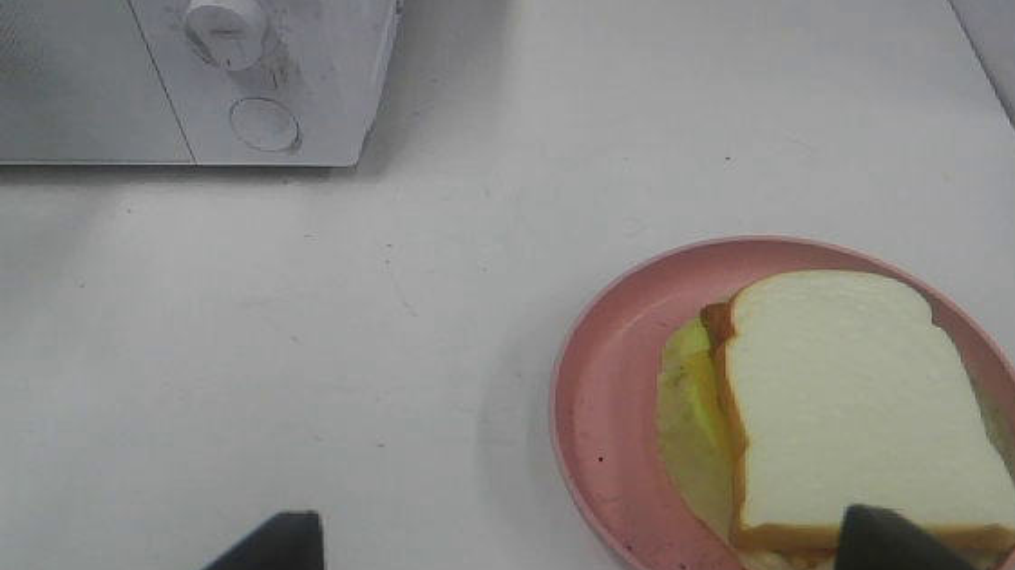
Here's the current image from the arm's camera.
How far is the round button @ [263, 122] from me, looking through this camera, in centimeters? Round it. It's roughly 49cm from the lens.
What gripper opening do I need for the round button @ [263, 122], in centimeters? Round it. The round button @ [263, 122]: about 4cm.
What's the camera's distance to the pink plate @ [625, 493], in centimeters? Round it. 39cm or so.
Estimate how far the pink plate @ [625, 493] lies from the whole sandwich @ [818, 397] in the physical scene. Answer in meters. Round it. Somewhere around 0.09m.
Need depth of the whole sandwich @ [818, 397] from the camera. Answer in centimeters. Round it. Roughly 36cm.
